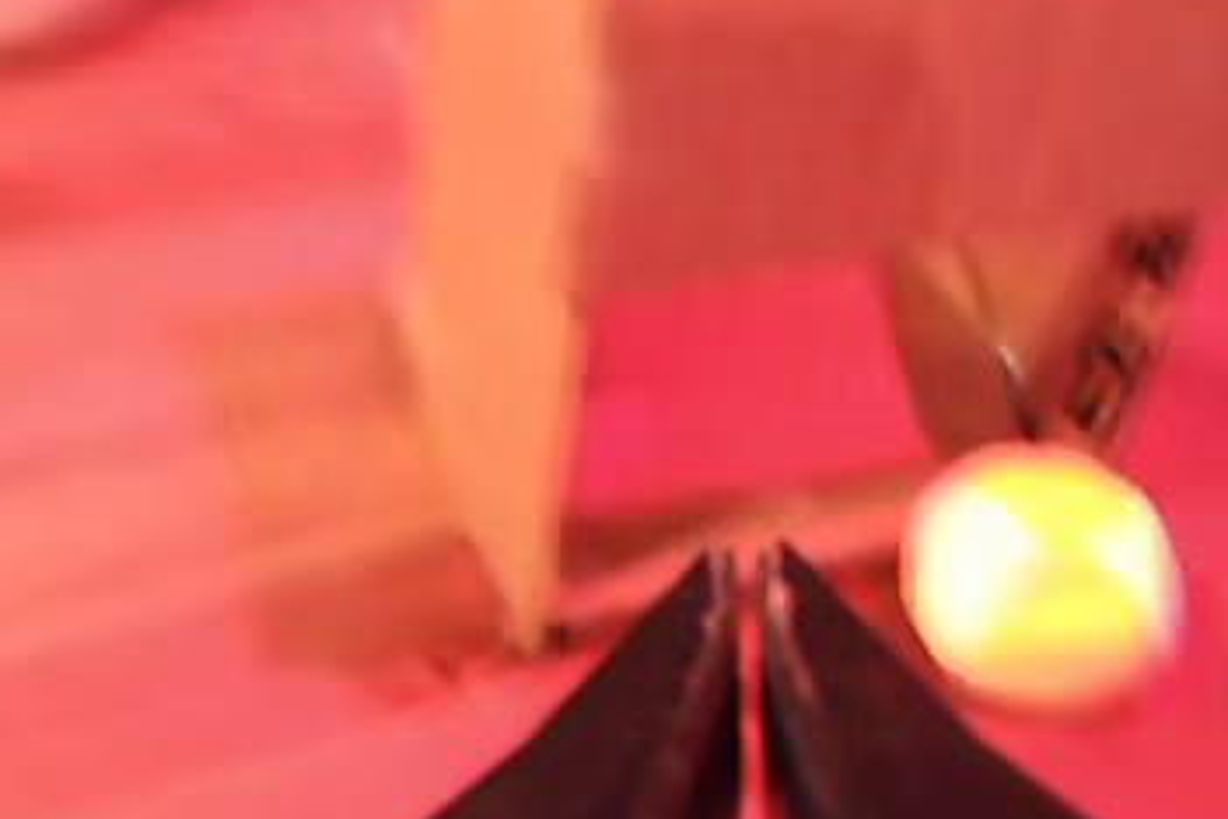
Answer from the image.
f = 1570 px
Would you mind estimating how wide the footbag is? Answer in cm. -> 6.2cm
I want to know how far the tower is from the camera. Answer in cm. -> 28.1cm
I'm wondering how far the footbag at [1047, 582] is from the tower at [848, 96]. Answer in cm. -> 12.5cm
